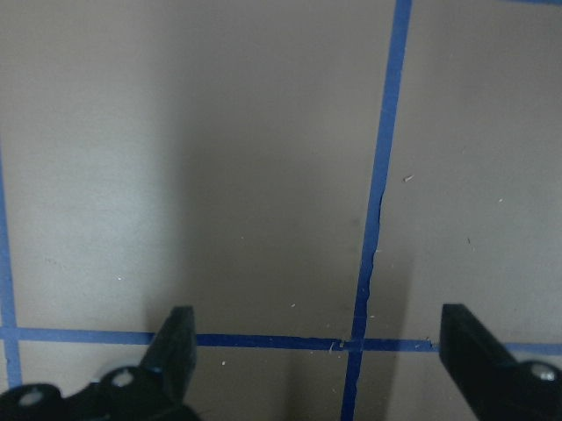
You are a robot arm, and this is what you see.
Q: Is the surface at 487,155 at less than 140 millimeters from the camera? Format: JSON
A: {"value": false}
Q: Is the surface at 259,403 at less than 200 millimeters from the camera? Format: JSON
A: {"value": false}
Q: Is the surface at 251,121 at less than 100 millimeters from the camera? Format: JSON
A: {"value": false}
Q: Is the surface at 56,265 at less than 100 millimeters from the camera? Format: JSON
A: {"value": false}
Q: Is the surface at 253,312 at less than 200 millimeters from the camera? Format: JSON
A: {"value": false}
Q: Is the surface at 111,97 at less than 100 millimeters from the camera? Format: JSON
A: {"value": false}
